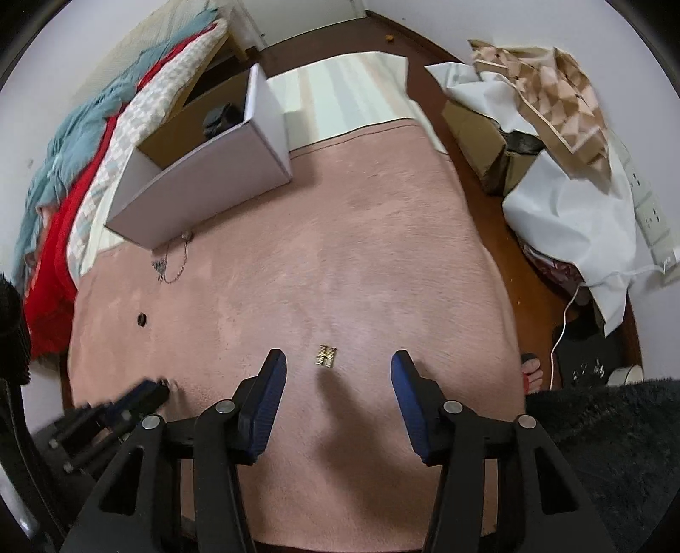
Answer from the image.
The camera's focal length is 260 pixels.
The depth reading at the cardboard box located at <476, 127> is 47.2 centimeters.
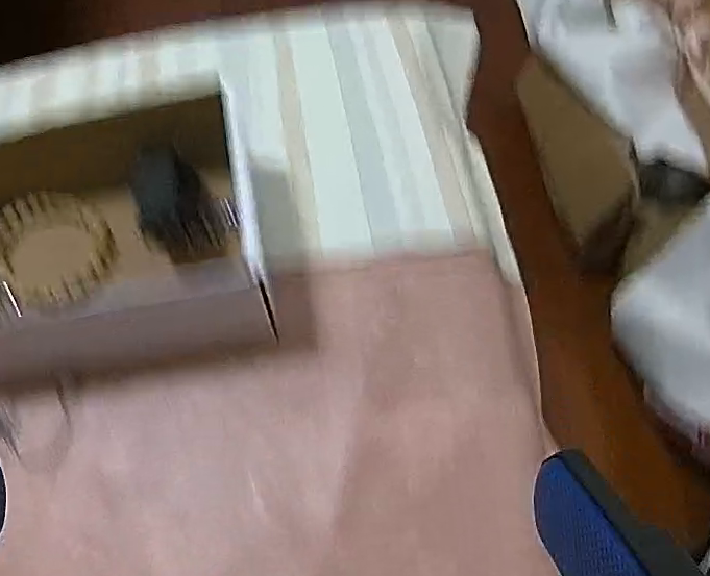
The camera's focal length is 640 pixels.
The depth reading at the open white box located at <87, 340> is 28.4 centimeters.
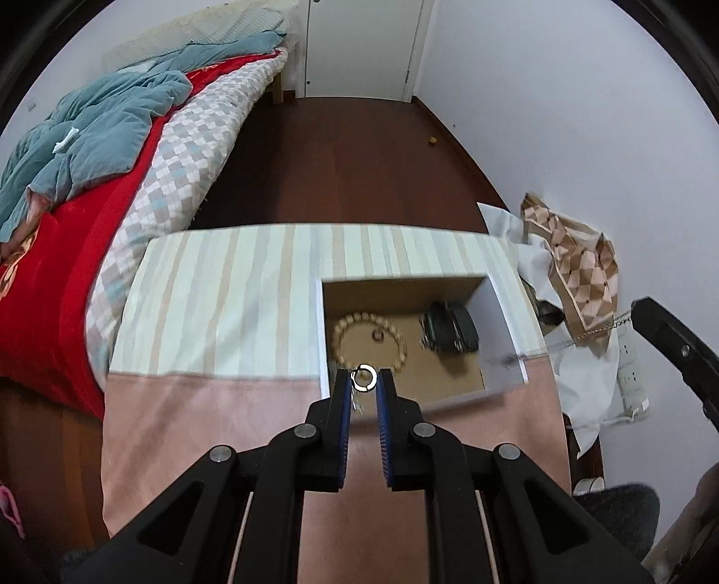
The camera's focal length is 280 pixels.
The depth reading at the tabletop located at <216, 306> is 28.2 centimeters.
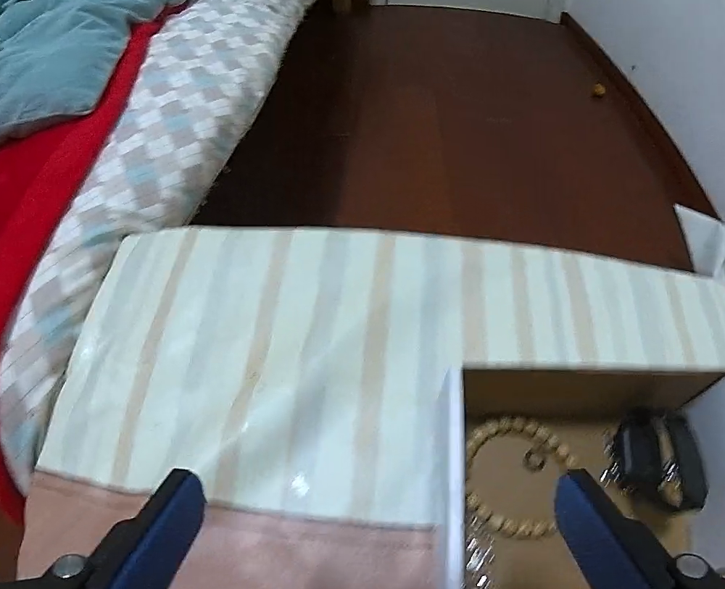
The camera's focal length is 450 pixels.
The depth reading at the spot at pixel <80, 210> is 33.1 centimeters.
